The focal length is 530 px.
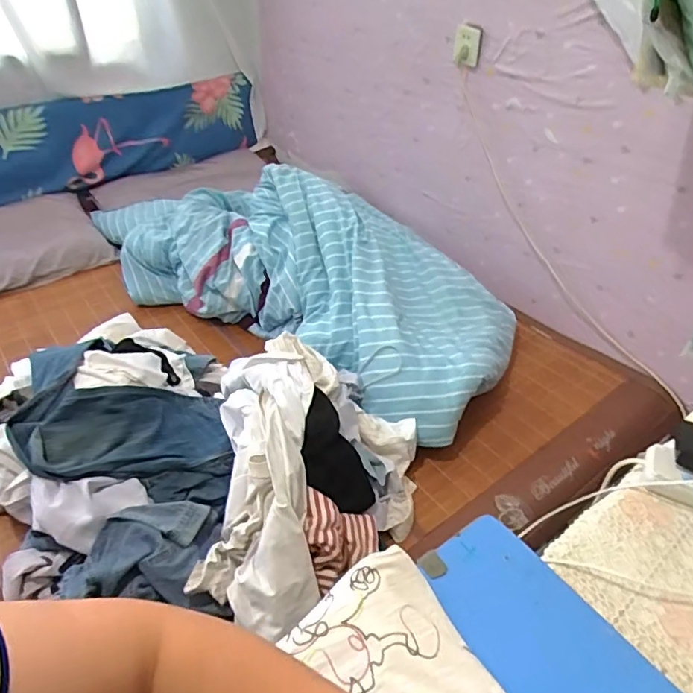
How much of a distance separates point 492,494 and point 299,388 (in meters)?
0.475

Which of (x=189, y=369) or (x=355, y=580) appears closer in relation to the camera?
(x=355, y=580)

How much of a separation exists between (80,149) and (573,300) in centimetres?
179.2

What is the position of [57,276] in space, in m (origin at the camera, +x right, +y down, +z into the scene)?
(-0.977, -0.238, 1.783)

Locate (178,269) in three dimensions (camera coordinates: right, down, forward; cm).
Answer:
(-50.6, -23.2, 158.7)

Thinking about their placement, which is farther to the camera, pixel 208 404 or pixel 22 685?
pixel 208 404

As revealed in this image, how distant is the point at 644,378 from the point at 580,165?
1.840 feet

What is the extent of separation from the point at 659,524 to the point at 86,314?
1.632 meters

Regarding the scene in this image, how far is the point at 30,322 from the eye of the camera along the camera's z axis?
5.469ft

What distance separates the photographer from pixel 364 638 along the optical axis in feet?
1.740

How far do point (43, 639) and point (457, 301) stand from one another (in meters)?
1.221

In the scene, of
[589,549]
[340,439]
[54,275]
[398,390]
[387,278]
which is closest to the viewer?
[589,549]

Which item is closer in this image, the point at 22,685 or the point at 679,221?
the point at 22,685

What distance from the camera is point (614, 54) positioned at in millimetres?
1129

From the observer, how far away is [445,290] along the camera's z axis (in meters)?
1.387

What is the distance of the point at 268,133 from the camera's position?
2376 millimetres

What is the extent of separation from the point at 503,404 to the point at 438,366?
247 millimetres

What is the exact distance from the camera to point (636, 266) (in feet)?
4.242

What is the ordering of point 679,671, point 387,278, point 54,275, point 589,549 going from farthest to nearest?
point 54,275
point 387,278
point 589,549
point 679,671

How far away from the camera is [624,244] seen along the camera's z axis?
4.258 ft

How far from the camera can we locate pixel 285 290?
4.605 feet

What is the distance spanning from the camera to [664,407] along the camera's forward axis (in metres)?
1.259

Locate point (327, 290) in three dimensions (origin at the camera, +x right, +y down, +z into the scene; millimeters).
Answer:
(-50, -148, 1382)
